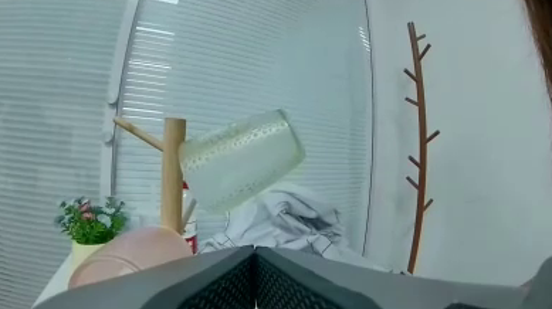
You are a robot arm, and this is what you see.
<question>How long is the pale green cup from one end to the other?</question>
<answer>9.7 centimetres</answer>
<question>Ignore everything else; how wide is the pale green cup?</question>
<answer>6.5 centimetres</answer>
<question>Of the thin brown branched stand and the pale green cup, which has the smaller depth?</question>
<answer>The pale green cup</answer>
